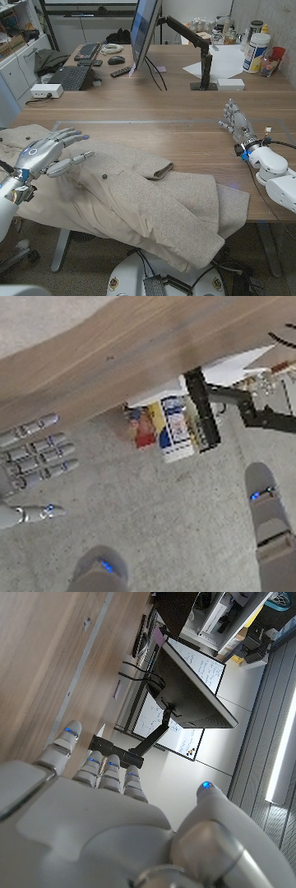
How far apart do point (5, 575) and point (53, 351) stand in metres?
0.777

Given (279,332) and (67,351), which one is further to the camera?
(279,332)

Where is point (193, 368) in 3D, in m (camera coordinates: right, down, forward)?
(0.109, -0.153, 0.889)

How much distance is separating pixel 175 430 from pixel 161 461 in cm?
27.5

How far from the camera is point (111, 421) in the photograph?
1.486 meters

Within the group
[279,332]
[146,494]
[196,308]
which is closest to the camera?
[196,308]

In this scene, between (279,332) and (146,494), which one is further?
(146,494)

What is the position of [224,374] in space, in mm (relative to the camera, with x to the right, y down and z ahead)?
(269, -218, 1319)

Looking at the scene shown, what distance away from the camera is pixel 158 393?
1024mm

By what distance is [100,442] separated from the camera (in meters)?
1.437

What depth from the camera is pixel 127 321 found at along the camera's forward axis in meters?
0.497

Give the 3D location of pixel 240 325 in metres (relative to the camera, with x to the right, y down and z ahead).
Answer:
(0.153, -0.176, 0.628)

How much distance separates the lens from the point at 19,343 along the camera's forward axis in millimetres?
352

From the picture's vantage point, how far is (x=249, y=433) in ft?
6.867

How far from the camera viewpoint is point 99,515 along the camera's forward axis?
1361 millimetres

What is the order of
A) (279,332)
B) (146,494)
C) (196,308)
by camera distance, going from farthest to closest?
(146,494), (279,332), (196,308)

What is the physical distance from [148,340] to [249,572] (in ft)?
4.907

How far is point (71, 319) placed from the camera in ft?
1.081

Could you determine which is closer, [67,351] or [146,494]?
[67,351]

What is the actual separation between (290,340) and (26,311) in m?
0.920

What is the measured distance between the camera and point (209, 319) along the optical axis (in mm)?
561

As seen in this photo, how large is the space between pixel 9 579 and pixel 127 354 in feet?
2.481

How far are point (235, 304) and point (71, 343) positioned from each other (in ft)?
0.708
